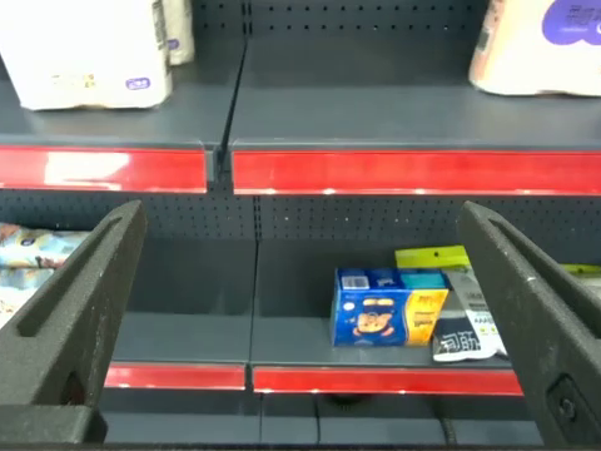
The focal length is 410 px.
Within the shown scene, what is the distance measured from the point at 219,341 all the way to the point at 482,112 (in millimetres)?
527

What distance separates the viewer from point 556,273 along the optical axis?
0.095 m

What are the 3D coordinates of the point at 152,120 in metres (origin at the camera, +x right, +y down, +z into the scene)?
(-0.154, -0.109, 0.416)

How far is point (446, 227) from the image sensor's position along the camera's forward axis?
2.883 feet

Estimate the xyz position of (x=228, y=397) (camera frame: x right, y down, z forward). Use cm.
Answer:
(-17.8, 42.6, 99.2)

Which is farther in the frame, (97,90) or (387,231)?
(387,231)

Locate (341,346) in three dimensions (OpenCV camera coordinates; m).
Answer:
(0.068, 0.204, 0.692)

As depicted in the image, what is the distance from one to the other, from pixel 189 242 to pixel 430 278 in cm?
50.5

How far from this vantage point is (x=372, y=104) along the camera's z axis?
1.470ft

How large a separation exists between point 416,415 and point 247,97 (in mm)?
868

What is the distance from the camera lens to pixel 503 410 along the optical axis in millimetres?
1009

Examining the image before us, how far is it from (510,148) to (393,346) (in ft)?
1.349

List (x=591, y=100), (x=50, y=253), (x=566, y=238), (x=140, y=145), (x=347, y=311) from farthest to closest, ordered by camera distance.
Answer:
(x=566, y=238) → (x=50, y=253) → (x=347, y=311) → (x=591, y=100) → (x=140, y=145)

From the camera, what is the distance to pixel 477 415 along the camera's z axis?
1.000 meters

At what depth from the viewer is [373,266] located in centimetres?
83.3

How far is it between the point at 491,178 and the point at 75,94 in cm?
42.8

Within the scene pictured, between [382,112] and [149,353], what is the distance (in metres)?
0.541

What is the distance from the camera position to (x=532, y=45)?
433 mm

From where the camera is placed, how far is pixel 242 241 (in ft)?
2.891

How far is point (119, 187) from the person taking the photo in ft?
1.299

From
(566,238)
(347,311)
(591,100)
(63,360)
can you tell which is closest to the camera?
(63,360)

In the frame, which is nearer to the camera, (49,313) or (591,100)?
(49,313)
